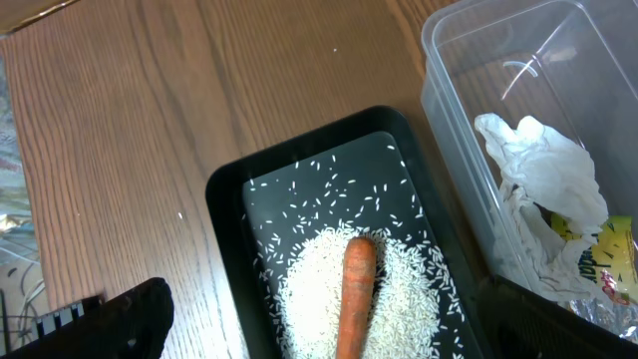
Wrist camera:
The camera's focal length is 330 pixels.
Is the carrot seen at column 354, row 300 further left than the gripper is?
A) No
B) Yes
A)

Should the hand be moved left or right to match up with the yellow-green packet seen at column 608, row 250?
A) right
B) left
A)

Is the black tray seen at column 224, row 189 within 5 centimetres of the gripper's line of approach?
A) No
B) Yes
A)

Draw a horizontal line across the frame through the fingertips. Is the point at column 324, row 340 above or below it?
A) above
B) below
B)

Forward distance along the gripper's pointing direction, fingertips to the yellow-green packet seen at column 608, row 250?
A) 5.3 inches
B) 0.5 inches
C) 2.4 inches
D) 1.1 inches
A)

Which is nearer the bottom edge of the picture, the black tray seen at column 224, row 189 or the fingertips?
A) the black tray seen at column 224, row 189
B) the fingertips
B)

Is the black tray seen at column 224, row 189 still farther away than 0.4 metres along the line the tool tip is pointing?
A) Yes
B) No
B)

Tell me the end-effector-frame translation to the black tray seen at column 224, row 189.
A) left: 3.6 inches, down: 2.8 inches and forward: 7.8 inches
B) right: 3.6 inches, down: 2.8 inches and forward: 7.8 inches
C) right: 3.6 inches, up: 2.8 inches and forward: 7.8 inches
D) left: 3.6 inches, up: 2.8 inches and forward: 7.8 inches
A)

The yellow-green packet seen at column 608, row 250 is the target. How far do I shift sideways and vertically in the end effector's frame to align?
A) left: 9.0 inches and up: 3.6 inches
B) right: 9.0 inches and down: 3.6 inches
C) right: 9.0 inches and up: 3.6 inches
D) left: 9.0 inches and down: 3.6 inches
B)

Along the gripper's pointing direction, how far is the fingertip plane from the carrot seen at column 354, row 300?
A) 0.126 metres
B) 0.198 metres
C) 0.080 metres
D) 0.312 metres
A)

